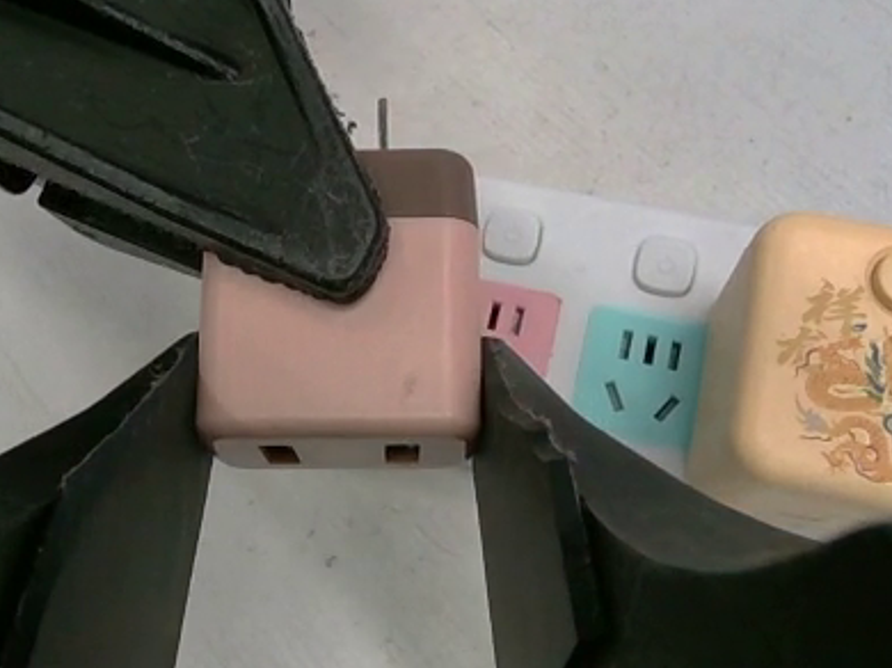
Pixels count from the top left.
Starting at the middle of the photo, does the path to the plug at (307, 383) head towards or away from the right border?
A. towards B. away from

B

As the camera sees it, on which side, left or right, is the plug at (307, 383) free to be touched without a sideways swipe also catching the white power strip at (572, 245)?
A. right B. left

B

